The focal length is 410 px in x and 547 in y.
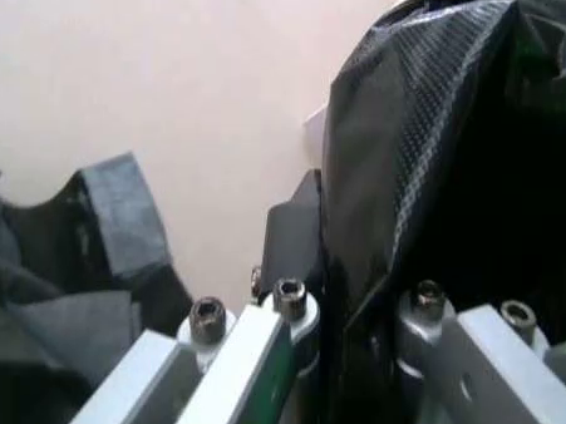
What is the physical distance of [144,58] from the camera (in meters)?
0.592

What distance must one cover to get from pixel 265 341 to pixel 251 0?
0.831 metres

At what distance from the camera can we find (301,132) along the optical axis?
82.3cm

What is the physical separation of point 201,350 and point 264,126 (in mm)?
673

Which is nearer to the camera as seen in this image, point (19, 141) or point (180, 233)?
point (19, 141)

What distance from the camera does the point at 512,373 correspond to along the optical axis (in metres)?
0.067

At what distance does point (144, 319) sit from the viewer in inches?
15.40

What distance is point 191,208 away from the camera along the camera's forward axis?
0.577 m

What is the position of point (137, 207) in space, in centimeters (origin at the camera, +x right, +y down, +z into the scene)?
(-14.9, -0.4, 42.2)

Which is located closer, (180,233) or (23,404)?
(23,404)

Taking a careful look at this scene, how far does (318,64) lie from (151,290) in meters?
0.675

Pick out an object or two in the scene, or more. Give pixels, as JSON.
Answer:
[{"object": "garbage bag", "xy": [464, 144]}]

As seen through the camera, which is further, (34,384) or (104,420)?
(34,384)

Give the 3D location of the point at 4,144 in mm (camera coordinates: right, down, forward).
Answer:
(-290, -53, 431)

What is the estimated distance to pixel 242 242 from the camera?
62.8 cm

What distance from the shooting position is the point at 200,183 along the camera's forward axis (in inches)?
23.68

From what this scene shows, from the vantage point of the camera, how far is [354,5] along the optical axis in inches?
47.62
